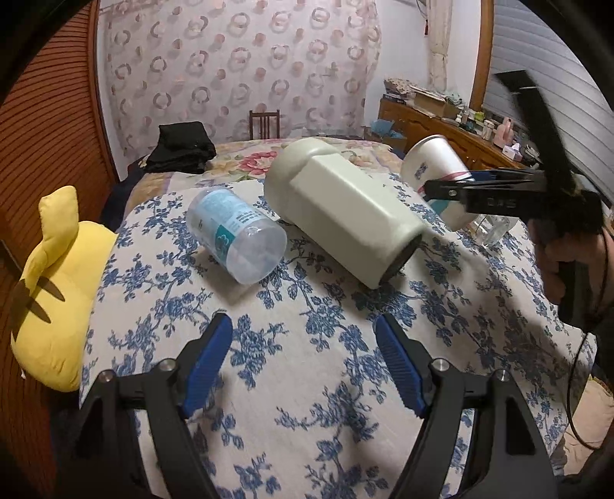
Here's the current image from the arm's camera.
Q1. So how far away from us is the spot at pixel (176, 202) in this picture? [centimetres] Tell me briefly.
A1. Seen from the camera, the spot at pixel (176, 202) lies at a depth of 27.6 cm.

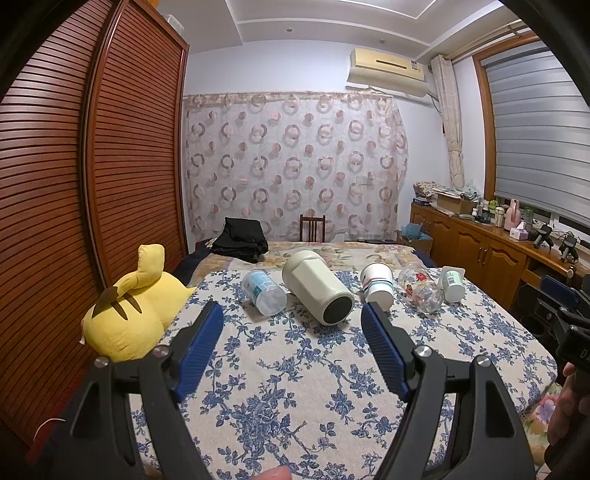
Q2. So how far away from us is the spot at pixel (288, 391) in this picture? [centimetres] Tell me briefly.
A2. Seen from the camera, the spot at pixel (288, 391) lies at a depth of 22.9 cm.

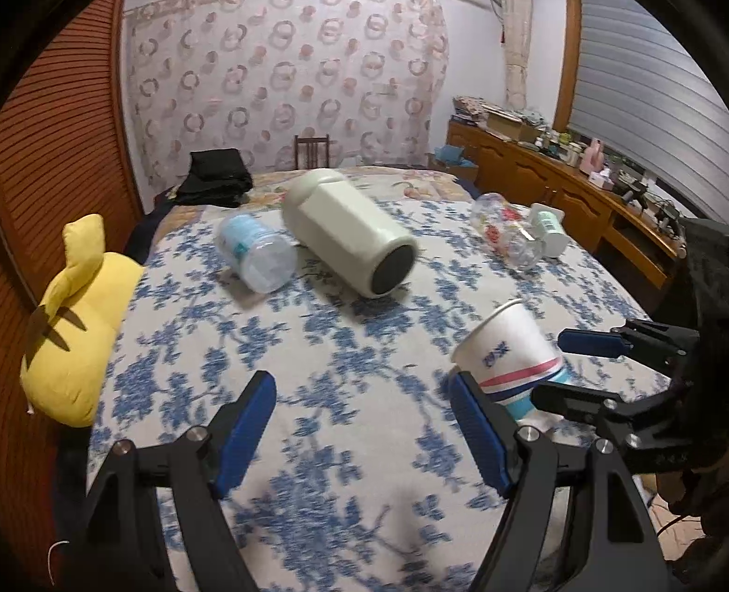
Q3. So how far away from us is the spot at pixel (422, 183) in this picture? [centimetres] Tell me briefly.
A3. Seen from the camera, the spot at pixel (422, 183) lies at a depth of 126.0 cm.

